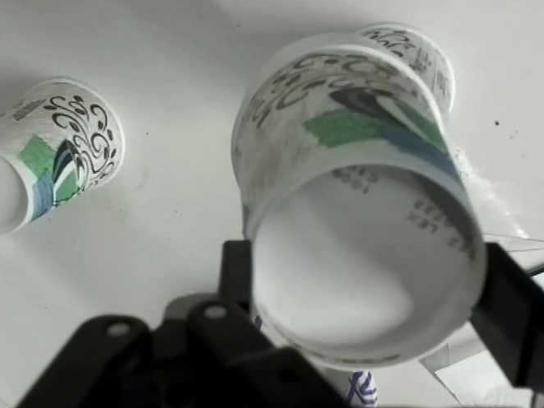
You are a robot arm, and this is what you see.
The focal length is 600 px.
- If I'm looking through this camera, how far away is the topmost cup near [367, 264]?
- 176 millimetres.
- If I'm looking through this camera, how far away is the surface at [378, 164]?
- 160 millimetres.
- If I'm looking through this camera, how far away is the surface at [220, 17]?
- 407 millimetres.
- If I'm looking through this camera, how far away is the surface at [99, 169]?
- 429 millimetres.
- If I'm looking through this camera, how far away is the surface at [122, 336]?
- 112 millimetres.
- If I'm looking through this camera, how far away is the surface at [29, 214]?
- 362 millimetres.
